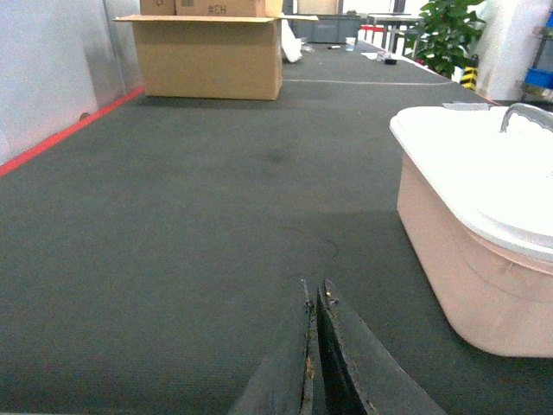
Q: depth check: the spot at pixel [132, 328] beyond the spot at pixel [314, 207]? Answer yes or no.
A: no
Q: Please report the distance between the lens and the spot at pixel [313, 140]. Report lengths in centimeters.
A: 86.0 centimetres
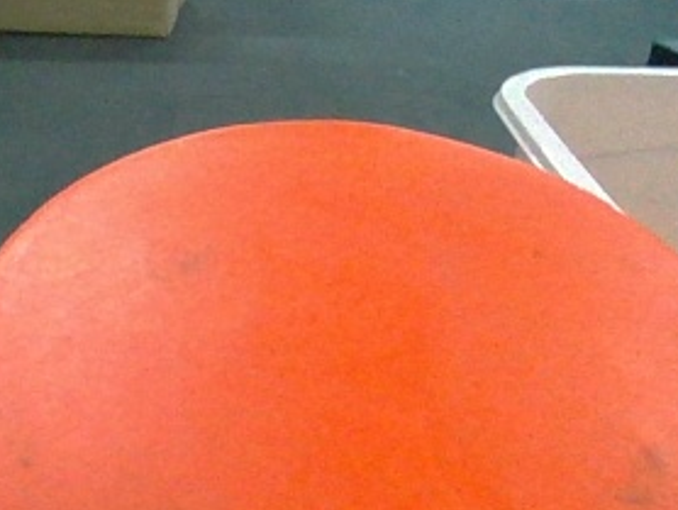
Q: depth check: the spot at pixel [610, 325] beyond the spot at pixel [437, 103]? Answer yes or no.
A: no
Q: Please report the distance between the lens and the capacitor at [364, 486]. Report lengths in centimeters.
A: 6.0 centimetres
